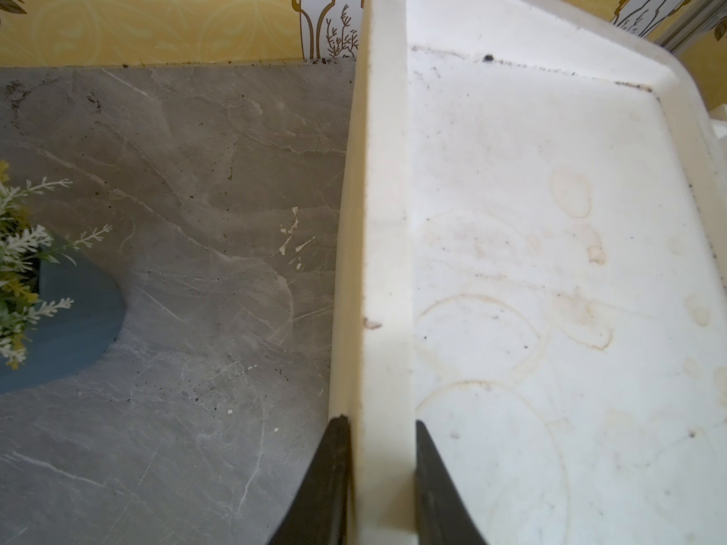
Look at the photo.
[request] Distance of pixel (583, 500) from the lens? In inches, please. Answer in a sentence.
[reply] The depth of pixel (583, 500) is 4.2 inches.
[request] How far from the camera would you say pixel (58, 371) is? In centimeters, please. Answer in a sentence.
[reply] Seen from the camera, pixel (58, 371) lies at a depth of 26.8 centimeters.
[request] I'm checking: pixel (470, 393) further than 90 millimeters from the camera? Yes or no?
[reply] Yes
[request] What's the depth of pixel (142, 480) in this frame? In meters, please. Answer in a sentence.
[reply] Pixel (142, 480) is at a depth of 0.292 meters.
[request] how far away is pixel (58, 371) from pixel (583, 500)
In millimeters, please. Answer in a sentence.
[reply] The estimated distance from pixel (58, 371) to pixel (583, 500) is 372 millimeters.
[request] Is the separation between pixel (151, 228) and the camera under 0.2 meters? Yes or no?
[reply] No
